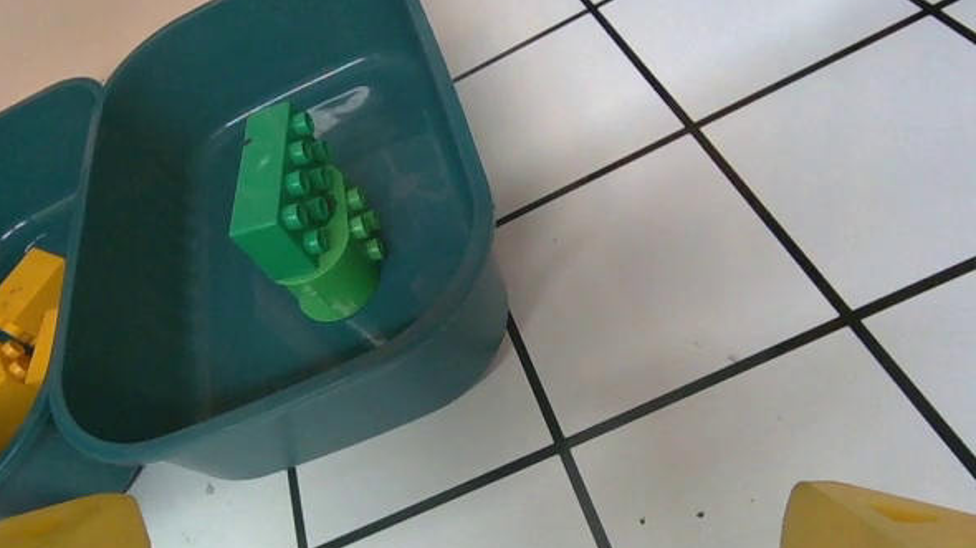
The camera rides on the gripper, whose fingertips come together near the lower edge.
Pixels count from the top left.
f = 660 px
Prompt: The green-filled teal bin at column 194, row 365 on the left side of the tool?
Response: yes

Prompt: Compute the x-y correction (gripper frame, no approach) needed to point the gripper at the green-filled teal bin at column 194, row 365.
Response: left by 11.2 cm, then down by 8.5 cm

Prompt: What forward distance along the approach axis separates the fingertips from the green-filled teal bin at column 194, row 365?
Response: 17.0 cm

